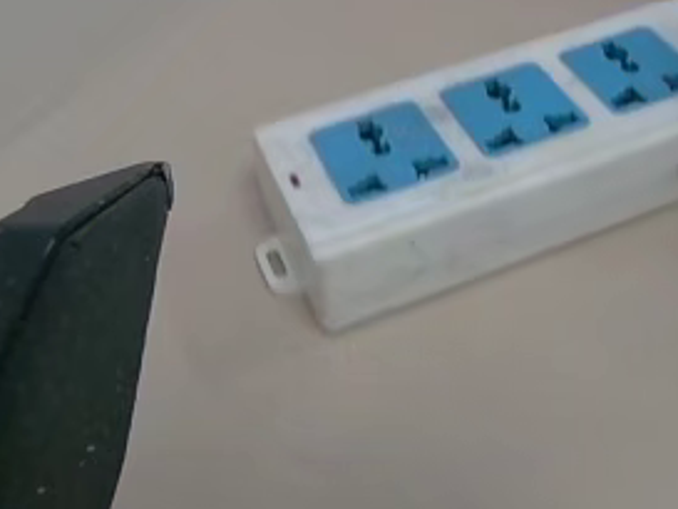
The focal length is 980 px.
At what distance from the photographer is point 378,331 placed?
26.6 cm

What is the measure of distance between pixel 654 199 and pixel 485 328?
6.7 centimetres

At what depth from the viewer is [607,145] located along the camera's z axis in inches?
10.42

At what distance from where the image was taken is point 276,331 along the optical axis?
0.887 ft

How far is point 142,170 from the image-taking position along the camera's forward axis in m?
0.097

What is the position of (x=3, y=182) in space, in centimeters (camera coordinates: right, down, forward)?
(-10.9, -2.4, 32.6)

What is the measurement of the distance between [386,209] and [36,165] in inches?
5.41

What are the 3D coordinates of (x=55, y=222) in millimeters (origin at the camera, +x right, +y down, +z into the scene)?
(-22, -3, 80)

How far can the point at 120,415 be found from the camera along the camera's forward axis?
0.090 meters

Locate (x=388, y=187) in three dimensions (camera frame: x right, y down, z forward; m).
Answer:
(0.013, -0.018, 0.258)

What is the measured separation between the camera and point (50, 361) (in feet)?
0.241

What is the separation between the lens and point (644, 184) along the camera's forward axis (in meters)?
0.278

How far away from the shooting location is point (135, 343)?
0.312ft

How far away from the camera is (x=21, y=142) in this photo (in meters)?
0.339

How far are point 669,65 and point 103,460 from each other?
24.3 centimetres

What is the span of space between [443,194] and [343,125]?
0.040m

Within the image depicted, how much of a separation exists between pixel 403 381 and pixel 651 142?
95 millimetres

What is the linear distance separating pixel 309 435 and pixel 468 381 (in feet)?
0.137
